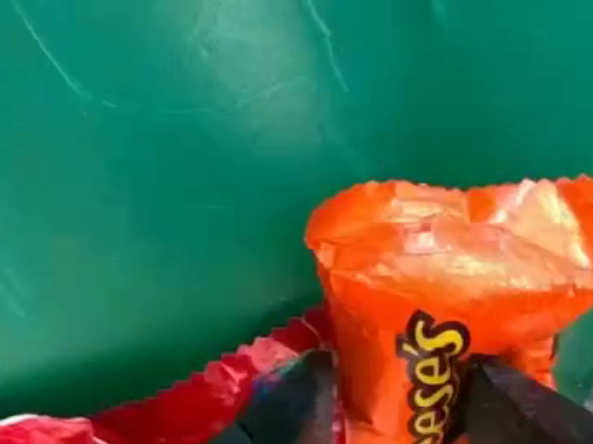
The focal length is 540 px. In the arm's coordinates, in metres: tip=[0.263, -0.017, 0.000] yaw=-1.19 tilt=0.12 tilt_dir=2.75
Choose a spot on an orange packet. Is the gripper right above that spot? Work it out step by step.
Orange packet: pixel (405, 394)
Going straight down, the gripper lands at: (414, 384)
Gap right in the image: about -0.002 m
Gap up in the image: about 0.008 m
Image right, in the arm's axes = (cos(yaw), sin(yaw)) = (cos(-1.19), sin(-1.19)) = (0.372, -0.928)
Image up, in the arm's axes = (-sin(yaw), cos(yaw)) = (0.928, 0.372)
Move = gap right * image right + gap up * image up = -0.002 * (0.372, -0.928) + 0.008 * (0.928, 0.372) = (0.007, 0.005) m
Target = tip + move = (0.263, -0.017) + (0.007, 0.005) = (0.270, -0.012) m
Length of the move = sqrt(0.007^2 + 0.005^2) = 0.009 m
Lined up (within 0.02 m)? 0.009 < 0.02, so yes
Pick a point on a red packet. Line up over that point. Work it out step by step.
Red packet: pixel (169, 443)
Going straight down, the gripper lands at: (414, 384)
Gap right in the image: about -0.051 m
Gap up in the image: about -0.014 m
Image right, in the arm's axes = (cos(yaw), sin(yaw)) = (cos(-1.19), sin(-1.19)) = (0.372, -0.928)
Image up, in the arm's axes = (-sin(yaw), cos(yaw)) = (0.928, 0.372)
Move = gap right * image right + gap up * image up = -0.051 * (0.372, -0.928) + (-0.014) * (0.928, 0.372) = (-0.032, 0.042) m
Target = tip + move = (0.263, -0.017) + (-0.032, 0.042) = (0.231, 0.025) m
Length of the move = sqrt((-0.032)^2 + 0.042^2) = 0.053 m
Lined up before moving (within 0.02 m)? 0.053 >= 0.02, so no
